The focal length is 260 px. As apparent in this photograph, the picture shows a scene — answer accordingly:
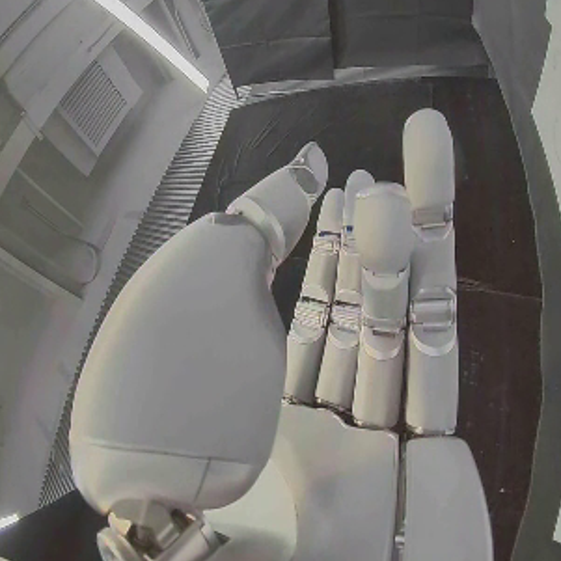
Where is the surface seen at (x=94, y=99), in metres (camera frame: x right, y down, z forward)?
(-1.180, -0.907, 1.155)

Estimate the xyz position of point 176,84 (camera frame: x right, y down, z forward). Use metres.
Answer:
(-0.820, -1.238, 1.642)

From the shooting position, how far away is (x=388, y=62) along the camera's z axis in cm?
108.6

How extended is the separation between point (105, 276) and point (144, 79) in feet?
3.871

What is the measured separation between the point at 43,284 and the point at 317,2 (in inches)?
73.30

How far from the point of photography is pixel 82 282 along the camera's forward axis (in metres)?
1.199

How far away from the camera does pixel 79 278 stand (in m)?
1.184

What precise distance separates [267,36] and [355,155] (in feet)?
2.427

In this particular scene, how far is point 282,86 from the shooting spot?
4.224 ft

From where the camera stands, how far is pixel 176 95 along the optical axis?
1.636 m

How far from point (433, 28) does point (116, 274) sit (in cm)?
197.0

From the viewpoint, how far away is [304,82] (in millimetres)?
1232

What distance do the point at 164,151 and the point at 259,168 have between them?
2.993 ft

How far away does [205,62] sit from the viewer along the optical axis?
6.235 feet

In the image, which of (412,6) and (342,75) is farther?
(342,75)

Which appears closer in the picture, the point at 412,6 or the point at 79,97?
the point at 412,6

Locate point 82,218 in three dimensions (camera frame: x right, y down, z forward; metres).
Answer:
(-1.190, -0.280, 1.210)

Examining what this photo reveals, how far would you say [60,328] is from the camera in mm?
1070

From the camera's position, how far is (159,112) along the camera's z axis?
60.79 inches

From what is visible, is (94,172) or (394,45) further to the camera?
(94,172)

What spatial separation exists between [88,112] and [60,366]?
1.243 metres
